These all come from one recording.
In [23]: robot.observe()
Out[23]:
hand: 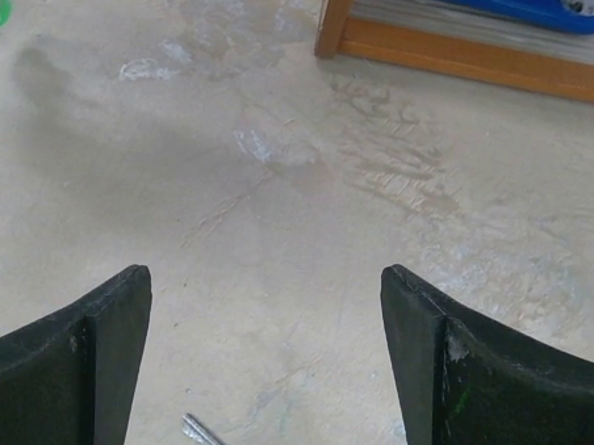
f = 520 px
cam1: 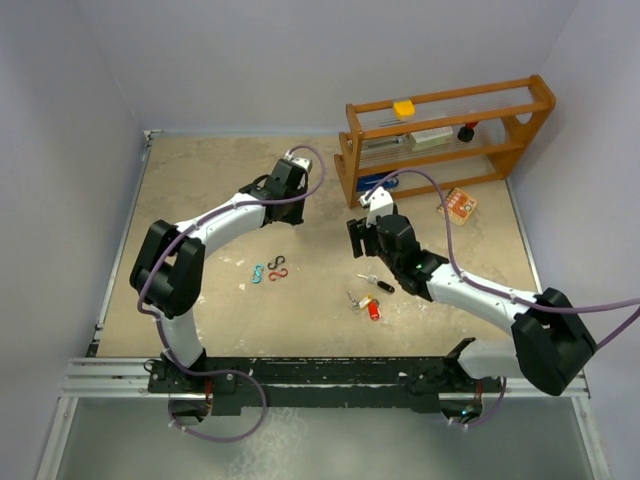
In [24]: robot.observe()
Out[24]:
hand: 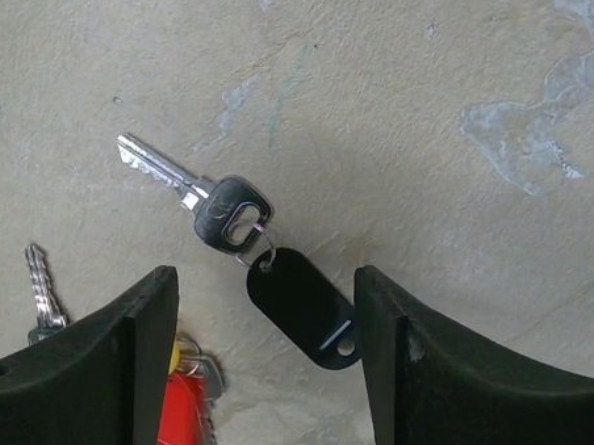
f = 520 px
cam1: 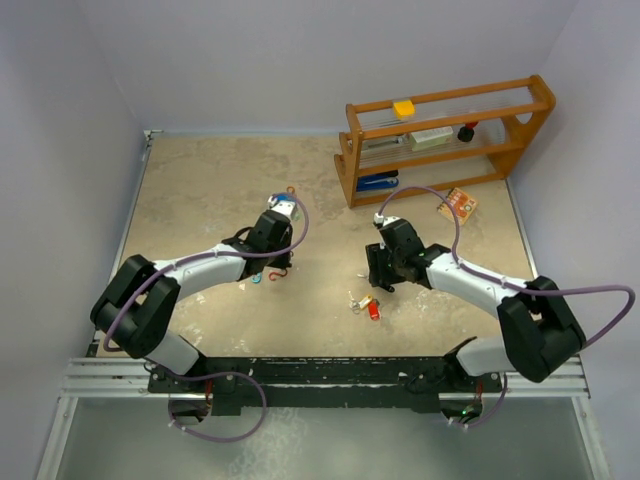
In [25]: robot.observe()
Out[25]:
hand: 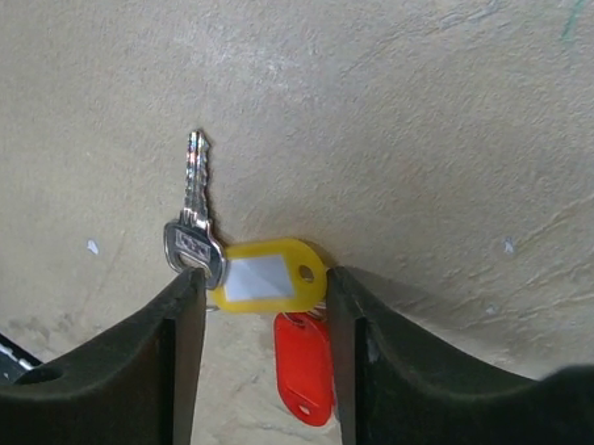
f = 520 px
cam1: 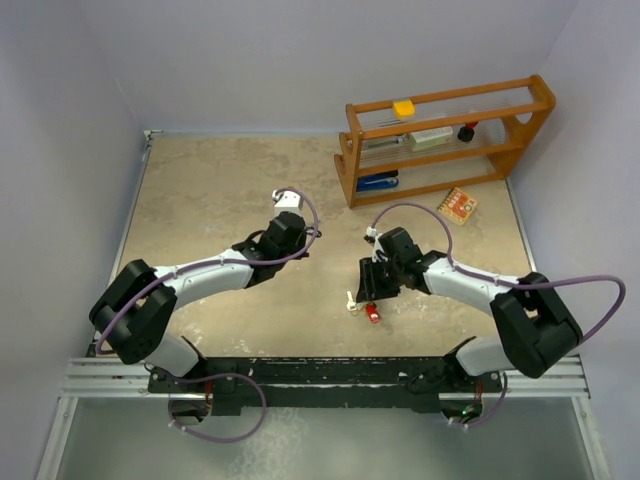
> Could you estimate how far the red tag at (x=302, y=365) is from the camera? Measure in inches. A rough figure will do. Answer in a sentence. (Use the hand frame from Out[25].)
Along the camera's viewing axis, the red tag at (x=302, y=365) is 6 inches out.
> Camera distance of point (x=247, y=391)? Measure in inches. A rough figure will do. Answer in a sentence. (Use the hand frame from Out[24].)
Looking through the camera, point (x=247, y=391) is about 8 inches away.
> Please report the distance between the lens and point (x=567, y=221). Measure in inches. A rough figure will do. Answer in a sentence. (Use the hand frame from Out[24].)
Point (x=567, y=221) sits 6 inches from the camera.
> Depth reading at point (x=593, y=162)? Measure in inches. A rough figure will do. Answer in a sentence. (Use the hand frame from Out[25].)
Along the camera's viewing axis, point (x=593, y=162) is 4 inches out.
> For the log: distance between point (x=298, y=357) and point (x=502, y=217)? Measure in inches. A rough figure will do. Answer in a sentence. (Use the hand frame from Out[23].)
In the real scene, point (x=298, y=357) and point (x=502, y=217) are separated by 5 inches, point to point.
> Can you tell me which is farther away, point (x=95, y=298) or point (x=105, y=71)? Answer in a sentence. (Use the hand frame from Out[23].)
Comparing point (x=105, y=71) and point (x=95, y=298), the more distant object is point (x=105, y=71).
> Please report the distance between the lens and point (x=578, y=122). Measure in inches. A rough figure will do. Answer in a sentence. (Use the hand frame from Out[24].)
The distance from the camera to point (x=578, y=122) is 6 inches.
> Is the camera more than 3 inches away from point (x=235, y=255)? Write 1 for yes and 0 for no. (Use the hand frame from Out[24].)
1
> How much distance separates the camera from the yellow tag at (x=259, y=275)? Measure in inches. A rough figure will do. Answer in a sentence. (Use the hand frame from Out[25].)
The camera is separated from the yellow tag at (x=259, y=275) by 6 inches.
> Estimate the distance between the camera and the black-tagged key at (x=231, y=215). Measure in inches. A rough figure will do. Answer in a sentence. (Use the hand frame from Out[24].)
In camera coordinates, the black-tagged key at (x=231, y=215) has a depth of 6 inches.
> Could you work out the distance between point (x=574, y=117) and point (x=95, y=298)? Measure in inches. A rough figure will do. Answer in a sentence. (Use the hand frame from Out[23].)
The actual distance between point (x=574, y=117) and point (x=95, y=298) is close to 12 inches.
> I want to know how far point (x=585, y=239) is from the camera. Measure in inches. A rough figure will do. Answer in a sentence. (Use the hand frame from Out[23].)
The distance from the camera to point (x=585, y=239) is 11 inches.
